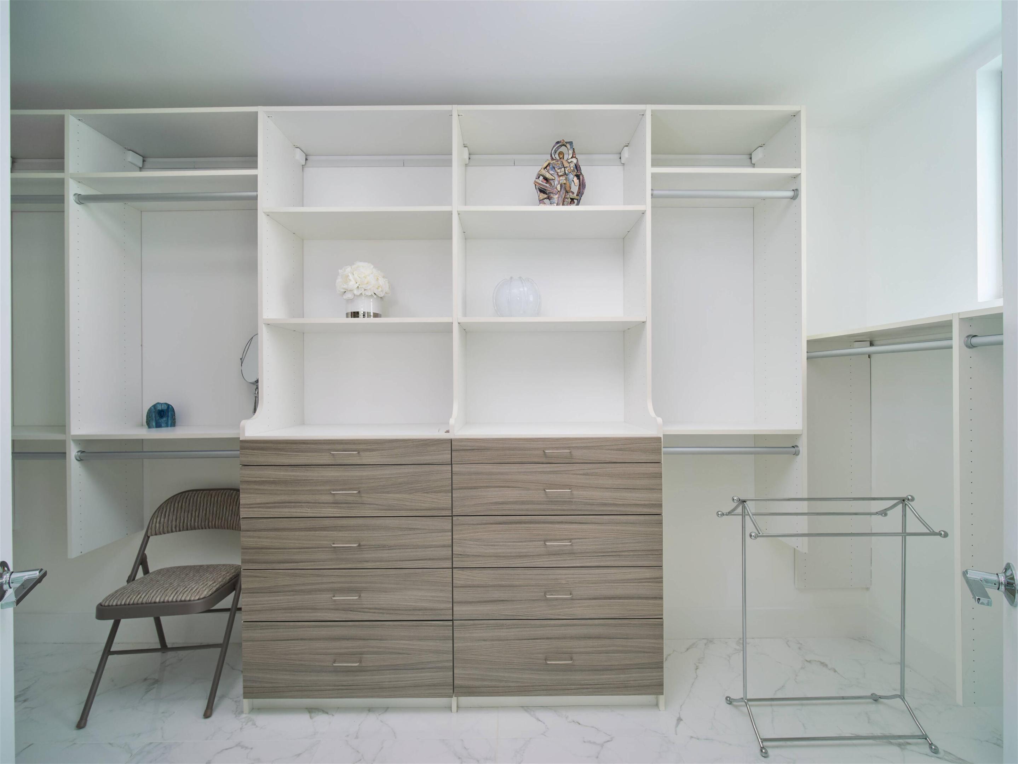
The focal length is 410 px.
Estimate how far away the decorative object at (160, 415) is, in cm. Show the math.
Endpoints: (145, 416), (175, 416)
Actual size ≈ 13.9 cm
Apparent size = 175 − 145 = 30 px
Depth = focal length × actual size / apparent size = 410 × 13.9 / 30 = 190.0 cm
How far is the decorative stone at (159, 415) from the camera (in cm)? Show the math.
Endpoints: (145, 415), (175, 415)
Actual size ≈ 13.9 cm
Apparent size = 175 − 145 = 30 px
Depth = focal length × actual size / apparent size = 410 × 13.9 / 30 = 190.0 cm
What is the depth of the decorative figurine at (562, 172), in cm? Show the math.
Endpoints: (562, 139), (562, 205)
Actual size ≈ 28.8 cm
Apparent size = 205 − 139 = 66 px
Depth = focal length × actual size / apparent size = 410 × 28.8 / 66 = 178.9 cm
